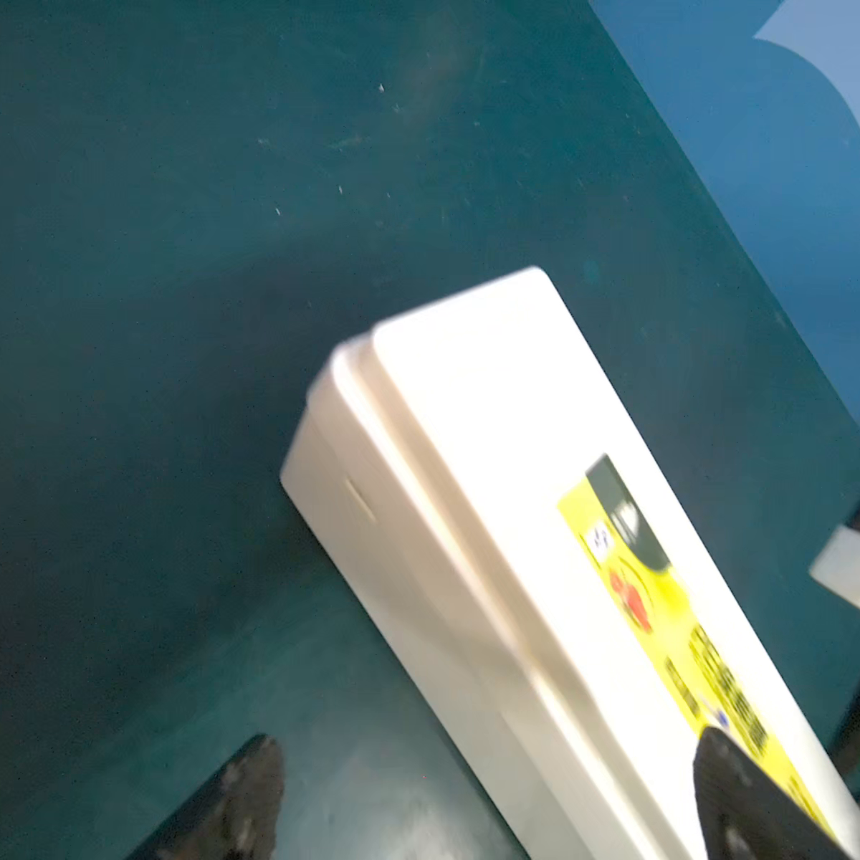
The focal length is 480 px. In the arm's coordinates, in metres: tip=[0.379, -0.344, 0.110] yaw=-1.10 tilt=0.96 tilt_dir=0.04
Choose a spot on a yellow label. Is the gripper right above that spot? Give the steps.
Yellow label: pixel (598, 509)
Spot straight below the gripper: (352, 704)
Gap right in the image ~ 0.038 m
Gap up in the image ~ 0.049 m
Image right, in the arm's axes = (cos(yaw), sin(yaw)) = (cos(-1.10), sin(-1.10)) = (0.454, -0.891)
Image up, in the arm's axes = (-sin(yaw), cos(yaw)) = (0.891, 0.454)
Move = gap right * image right + gap up * image up = 0.038 * (0.454, -0.891) + 0.049 * (0.891, 0.454) = (0.061, -0.012) m
Goal = tip + move = (0.379, -0.344) + (0.061, -0.012) = (0.440, -0.356) m
Length of the move = sqrt(0.061**2 + (-0.012)**2) = 0.062 m
Lined up (within 0.02 m)? 0.062 >= 0.02, so no
